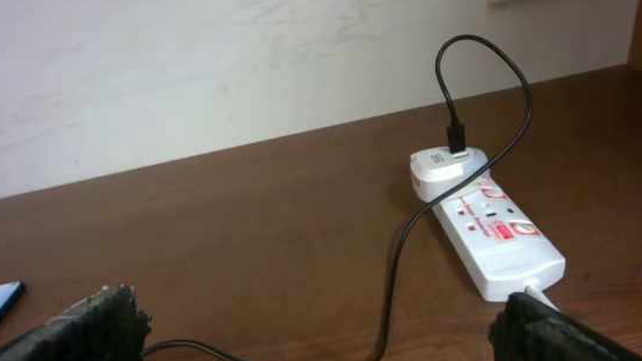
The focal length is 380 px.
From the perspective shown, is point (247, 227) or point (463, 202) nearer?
point (463, 202)

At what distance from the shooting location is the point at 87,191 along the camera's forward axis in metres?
0.598

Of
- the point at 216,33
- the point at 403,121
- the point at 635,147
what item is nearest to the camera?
the point at 635,147

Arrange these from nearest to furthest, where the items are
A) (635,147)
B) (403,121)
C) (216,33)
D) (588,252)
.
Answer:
(588,252) → (635,147) → (216,33) → (403,121)

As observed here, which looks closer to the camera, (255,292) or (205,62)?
(255,292)

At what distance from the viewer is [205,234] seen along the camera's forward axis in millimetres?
436

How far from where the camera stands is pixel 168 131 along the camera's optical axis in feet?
1.993

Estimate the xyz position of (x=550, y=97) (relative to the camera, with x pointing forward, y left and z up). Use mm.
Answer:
(572, -350, 127)

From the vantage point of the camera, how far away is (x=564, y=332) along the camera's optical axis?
7.1 cm

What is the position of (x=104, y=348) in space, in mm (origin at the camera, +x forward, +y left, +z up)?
(81, 46, -36)

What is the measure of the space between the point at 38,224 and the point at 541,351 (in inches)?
24.98

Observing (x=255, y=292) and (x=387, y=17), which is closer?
(x=255, y=292)

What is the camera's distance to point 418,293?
308mm

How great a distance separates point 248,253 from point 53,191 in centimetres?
42.9

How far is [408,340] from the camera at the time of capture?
0.903 ft

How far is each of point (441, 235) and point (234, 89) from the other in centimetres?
38.5

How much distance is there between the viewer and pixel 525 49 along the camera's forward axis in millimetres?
596

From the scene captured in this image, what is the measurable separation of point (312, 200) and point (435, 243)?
0.158 metres

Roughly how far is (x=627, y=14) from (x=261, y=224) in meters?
0.648

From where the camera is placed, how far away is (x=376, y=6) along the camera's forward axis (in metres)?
0.545

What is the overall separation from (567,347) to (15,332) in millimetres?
452

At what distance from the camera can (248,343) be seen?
29.8cm

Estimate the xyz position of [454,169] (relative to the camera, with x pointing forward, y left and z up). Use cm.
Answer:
(34.9, -12.2, 1.0)
